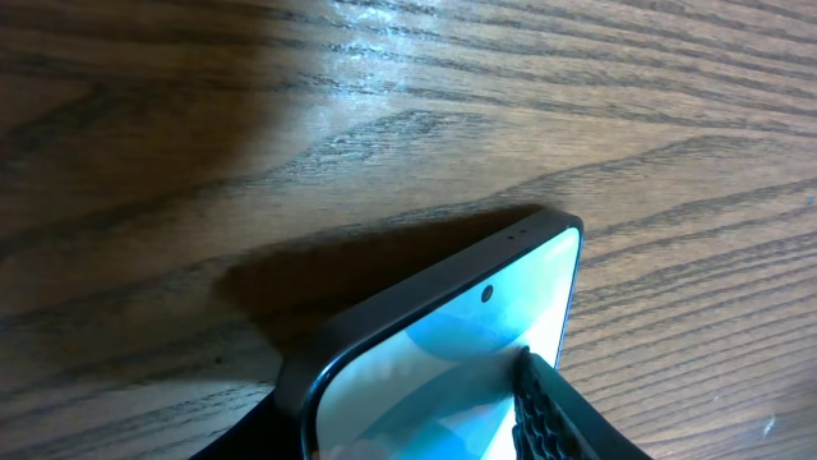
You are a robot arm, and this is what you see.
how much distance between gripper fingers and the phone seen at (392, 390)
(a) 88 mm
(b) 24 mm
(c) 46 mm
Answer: (b)
